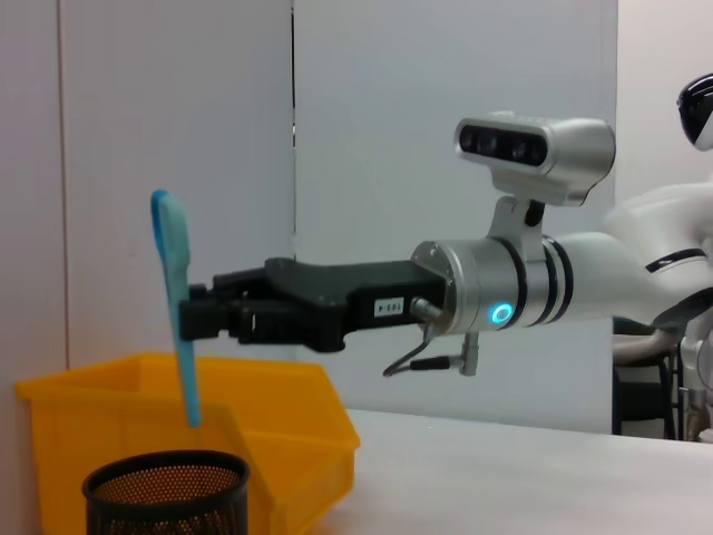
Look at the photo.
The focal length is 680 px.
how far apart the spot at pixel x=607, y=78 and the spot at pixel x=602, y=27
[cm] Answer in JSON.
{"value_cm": 5.6}
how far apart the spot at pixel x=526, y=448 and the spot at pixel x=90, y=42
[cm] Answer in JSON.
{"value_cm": 55.8}
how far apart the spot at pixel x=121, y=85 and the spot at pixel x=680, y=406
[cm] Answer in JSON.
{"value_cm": 210.4}
